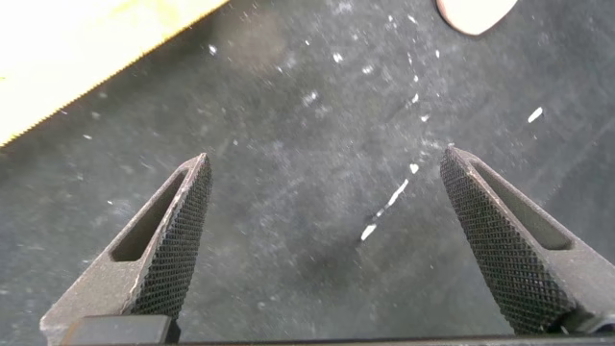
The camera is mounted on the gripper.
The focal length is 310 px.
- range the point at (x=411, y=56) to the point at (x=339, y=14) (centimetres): 8
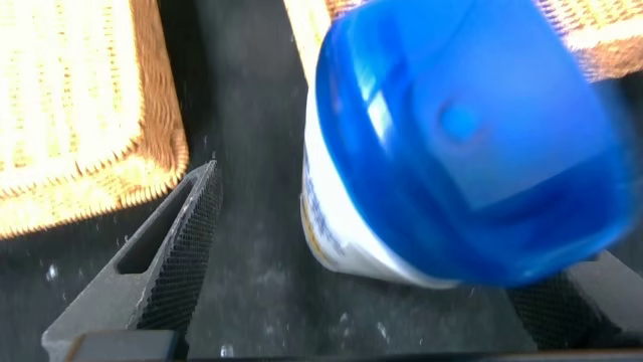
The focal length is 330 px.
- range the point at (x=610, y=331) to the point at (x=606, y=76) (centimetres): 25
